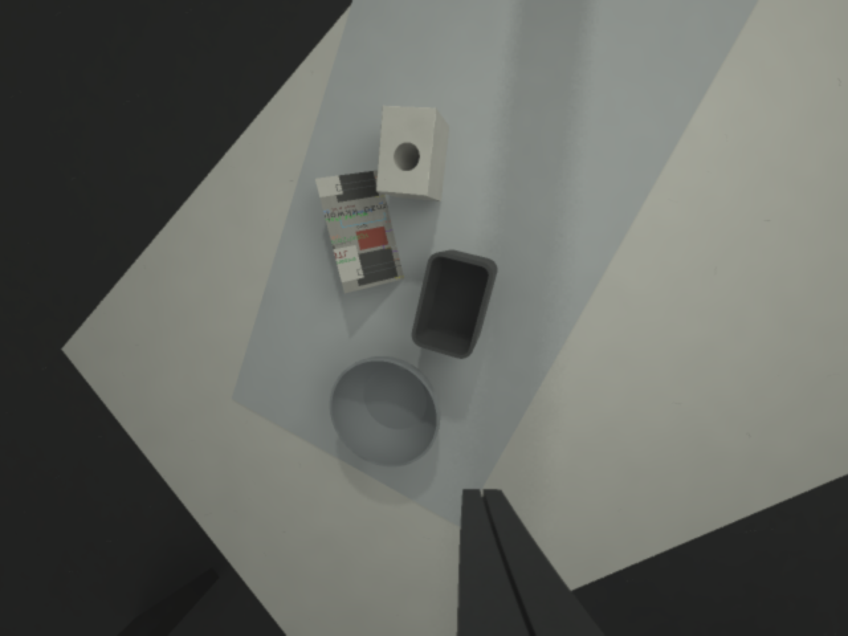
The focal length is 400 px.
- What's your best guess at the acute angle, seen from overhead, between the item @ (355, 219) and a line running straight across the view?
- about 77°
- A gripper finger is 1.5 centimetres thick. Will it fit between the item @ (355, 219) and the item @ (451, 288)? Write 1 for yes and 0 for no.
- 1
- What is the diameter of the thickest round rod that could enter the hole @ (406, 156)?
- about 2.2 centimetres
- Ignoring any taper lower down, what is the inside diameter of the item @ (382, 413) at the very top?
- about 11.0 centimetres
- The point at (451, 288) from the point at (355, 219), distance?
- about 11.4 centimetres
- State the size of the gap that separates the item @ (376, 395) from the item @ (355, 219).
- about 6.7 centimetres
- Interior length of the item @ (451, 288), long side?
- about 8.0 centimetres
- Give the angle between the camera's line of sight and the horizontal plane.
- about 72°
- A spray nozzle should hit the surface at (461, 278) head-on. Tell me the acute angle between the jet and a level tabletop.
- about 90°
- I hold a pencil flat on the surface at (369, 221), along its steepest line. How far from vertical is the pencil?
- about 53°
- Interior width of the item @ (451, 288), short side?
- about 5.0 centimetres
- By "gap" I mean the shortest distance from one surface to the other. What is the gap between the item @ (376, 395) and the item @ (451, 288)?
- about 2.8 centimetres
